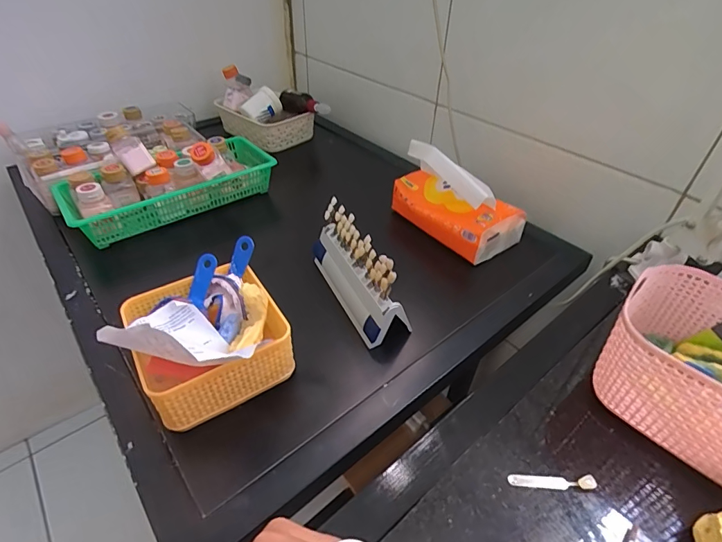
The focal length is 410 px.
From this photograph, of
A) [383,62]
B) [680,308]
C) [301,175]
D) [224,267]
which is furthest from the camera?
[383,62]

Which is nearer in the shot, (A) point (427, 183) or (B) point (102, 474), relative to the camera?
(A) point (427, 183)

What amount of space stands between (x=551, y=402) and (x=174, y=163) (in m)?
0.635

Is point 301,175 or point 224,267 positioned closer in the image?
point 224,267

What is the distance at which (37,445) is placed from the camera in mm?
1161

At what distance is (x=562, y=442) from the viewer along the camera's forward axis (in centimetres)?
30.3

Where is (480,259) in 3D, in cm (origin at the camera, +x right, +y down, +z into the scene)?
(16.5, -1.6, 56.5)

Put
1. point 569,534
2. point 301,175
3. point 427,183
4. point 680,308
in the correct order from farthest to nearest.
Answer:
point 301,175 > point 427,183 > point 680,308 > point 569,534

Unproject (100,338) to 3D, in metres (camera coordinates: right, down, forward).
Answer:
(-0.232, 0.060, 0.364)

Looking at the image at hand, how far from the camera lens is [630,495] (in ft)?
0.905

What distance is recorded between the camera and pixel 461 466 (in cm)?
28.7

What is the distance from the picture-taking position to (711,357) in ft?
1.069

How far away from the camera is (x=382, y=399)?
0.404 m

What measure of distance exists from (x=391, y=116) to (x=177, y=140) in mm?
656

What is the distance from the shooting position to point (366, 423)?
384 millimetres

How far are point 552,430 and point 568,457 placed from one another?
0.021 m

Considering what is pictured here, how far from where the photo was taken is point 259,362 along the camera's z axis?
1.249 ft

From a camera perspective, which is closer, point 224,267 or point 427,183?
point 224,267

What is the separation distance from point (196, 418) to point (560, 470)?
305mm

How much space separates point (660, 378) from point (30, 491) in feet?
4.918

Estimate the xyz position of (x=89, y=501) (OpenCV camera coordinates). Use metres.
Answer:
(-0.772, 0.656, 1.162)

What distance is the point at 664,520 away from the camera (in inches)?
10.41

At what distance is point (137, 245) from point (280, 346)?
39.5cm
